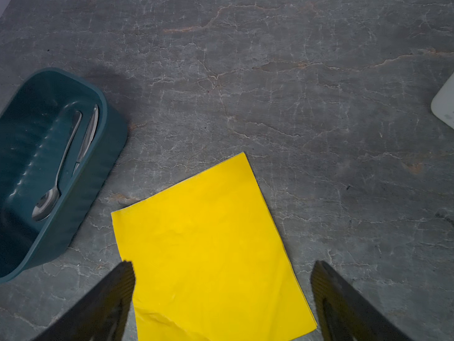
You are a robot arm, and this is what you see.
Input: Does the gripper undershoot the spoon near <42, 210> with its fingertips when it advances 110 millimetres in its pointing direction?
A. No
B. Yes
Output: B
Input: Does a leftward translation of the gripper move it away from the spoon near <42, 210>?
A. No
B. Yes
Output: A
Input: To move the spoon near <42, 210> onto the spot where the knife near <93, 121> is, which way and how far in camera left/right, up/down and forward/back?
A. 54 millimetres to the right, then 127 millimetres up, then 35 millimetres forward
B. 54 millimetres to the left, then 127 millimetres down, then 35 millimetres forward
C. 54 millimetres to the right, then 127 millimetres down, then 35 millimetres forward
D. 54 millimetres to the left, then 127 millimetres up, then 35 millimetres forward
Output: A
